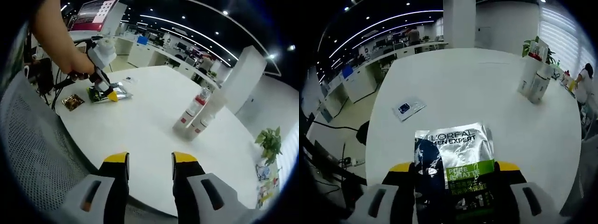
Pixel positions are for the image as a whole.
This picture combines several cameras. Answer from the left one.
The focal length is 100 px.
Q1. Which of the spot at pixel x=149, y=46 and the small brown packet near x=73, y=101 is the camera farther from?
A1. the spot at pixel x=149, y=46

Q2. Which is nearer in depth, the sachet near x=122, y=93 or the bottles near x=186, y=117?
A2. the bottles

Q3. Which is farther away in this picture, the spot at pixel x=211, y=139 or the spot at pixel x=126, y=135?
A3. the spot at pixel x=211, y=139

